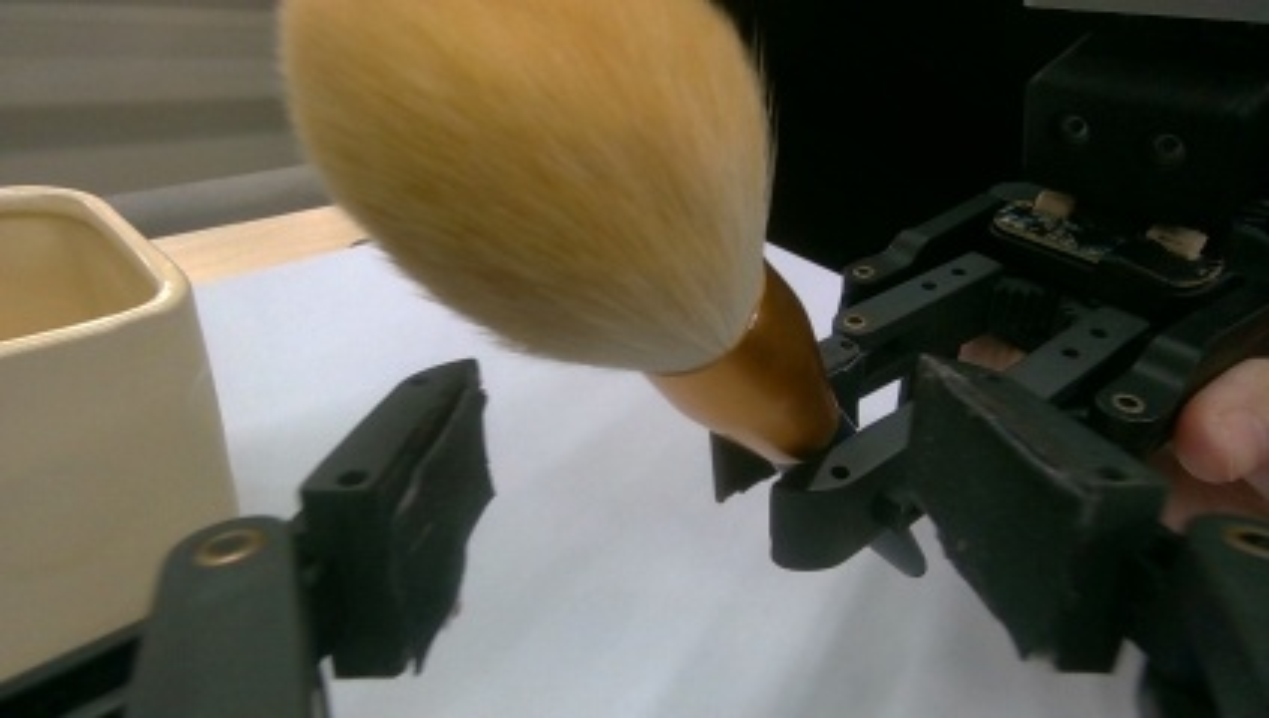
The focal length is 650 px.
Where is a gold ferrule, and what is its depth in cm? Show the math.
Pixel: (755, 396)
Endpoints: (716, 429), (812, 340)
Apparent size = √((812 − 716)² + (429 − 340)²) = 131 px
Actual size ≈ 2.0 cm
Depth = focal length × actual size / apparent size = 650 × 2.0 / 131 = 9.9 cm
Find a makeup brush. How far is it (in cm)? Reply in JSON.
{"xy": [534, 136], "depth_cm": 5.0}
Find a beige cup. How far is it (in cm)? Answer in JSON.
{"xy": [118, 483], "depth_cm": 15.9}
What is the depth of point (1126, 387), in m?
0.122
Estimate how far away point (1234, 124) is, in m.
0.128
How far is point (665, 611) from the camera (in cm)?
23.6
